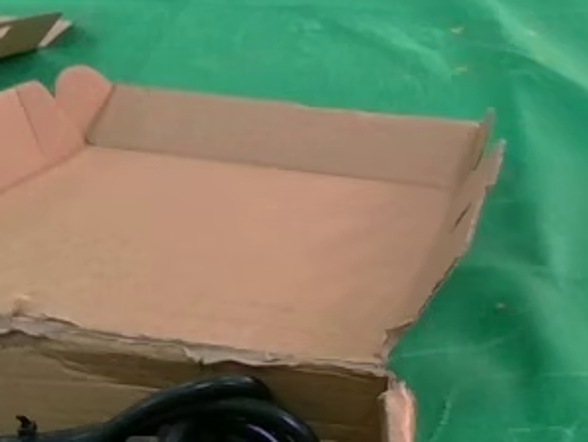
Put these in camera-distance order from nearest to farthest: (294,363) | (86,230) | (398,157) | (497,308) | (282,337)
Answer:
(294,363) → (282,337) → (497,308) → (86,230) → (398,157)

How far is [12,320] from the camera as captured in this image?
1.027ft

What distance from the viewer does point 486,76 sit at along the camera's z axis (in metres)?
0.514

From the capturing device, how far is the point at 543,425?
294 mm

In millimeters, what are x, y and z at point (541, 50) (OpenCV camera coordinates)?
(178, -122, 535)

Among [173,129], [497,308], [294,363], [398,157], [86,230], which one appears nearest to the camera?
[294,363]

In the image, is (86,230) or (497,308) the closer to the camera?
(497,308)

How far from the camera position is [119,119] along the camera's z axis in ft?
1.605

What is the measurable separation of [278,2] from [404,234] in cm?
32.7

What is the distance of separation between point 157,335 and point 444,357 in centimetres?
11.7

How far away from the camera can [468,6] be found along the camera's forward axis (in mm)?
603

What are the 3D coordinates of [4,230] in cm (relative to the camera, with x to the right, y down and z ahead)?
(-13.3, 0.4, 38.6)

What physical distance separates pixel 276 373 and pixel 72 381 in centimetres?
7.9

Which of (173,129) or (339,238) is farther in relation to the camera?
(173,129)

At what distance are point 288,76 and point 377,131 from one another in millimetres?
119

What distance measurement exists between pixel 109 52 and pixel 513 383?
1.316 feet

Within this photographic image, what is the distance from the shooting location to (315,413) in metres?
0.282

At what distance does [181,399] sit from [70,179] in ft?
0.653

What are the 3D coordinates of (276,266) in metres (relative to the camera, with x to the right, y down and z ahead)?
(-0.007, 0.020, 0.356)

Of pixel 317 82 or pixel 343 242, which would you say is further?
pixel 317 82

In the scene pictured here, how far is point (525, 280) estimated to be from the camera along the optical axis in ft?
1.174

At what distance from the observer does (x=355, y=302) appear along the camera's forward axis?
330 millimetres

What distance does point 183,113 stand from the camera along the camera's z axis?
480mm
